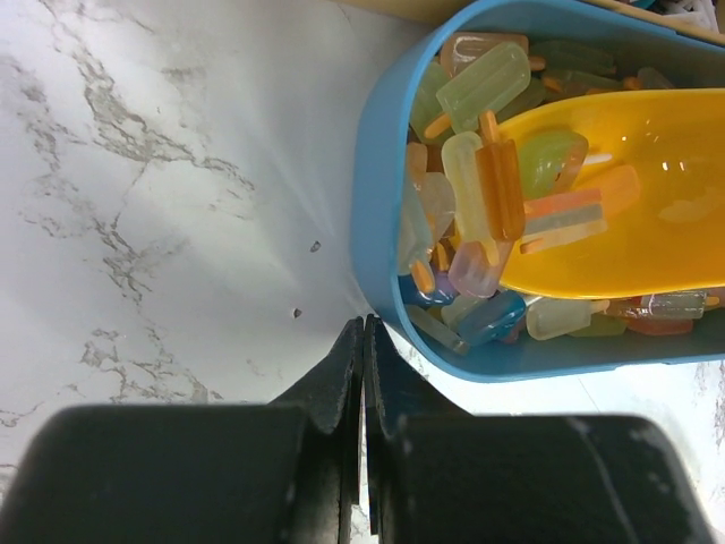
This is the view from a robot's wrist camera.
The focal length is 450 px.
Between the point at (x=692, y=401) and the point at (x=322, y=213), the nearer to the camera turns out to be the point at (x=322, y=213).
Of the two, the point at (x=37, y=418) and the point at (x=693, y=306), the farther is the point at (x=693, y=306).
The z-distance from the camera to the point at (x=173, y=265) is 5.1in.
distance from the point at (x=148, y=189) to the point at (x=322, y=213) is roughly 2.0in
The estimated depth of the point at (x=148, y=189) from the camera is 4.9in.
